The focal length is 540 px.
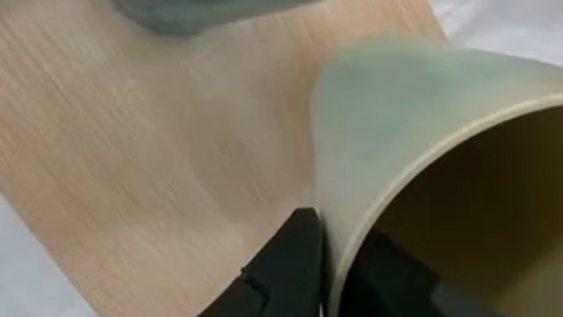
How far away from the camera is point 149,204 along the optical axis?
0.713 ft

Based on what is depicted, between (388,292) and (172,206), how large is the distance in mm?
161

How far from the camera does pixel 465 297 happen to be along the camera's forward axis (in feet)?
0.230

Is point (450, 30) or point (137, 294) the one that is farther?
point (450, 30)

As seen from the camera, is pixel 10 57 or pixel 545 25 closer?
pixel 10 57

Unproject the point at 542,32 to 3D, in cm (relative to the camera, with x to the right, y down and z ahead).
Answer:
(23.9, -11.6, 49.2)

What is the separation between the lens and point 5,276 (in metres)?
0.331

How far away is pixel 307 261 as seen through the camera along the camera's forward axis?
0.081 m

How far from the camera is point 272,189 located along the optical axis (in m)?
0.238

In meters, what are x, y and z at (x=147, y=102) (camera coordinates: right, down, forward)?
(-0.054, -0.022, 0.215)

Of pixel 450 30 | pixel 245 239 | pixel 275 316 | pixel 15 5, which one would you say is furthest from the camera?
pixel 450 30

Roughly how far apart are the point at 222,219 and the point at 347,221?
150 millimetres

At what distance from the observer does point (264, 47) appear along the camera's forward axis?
0.234m

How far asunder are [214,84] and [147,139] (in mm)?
36

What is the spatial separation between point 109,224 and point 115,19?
0.080 metres

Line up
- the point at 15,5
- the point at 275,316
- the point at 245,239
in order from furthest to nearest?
the point at 245,239 > the point at 15,5 > the point at 275,316

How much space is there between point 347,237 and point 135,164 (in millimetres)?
150

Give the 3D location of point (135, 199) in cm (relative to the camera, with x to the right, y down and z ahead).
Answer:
(-5.8, 1.6, 21.5)

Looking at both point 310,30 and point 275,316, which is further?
point 310,30

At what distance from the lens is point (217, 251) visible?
22.9cm

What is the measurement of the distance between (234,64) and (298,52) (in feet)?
0.103

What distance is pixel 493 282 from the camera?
0.144 m

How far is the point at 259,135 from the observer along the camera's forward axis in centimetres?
23.4
